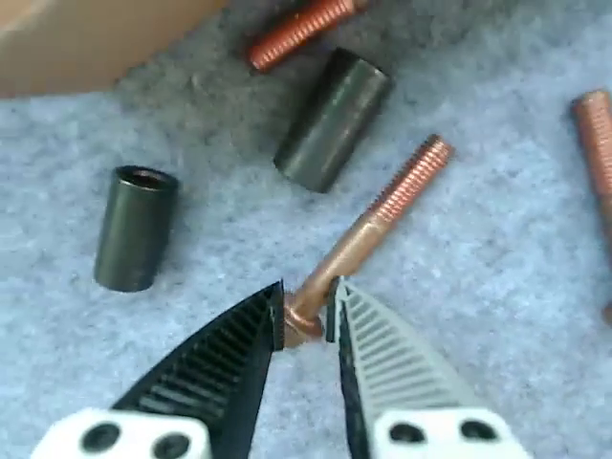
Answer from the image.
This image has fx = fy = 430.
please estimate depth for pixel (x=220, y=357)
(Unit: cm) 9.5 centimetres from the camera.
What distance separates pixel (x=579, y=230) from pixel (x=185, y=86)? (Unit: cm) Somewhere around 11.8 centimetres.
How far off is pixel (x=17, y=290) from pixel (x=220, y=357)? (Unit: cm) That's roughly 8.9 centimetres.
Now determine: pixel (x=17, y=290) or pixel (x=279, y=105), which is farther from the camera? Pixel (x=17, y=290), by depth.
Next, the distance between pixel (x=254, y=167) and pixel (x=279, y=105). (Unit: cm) approx 1.9 centimetres
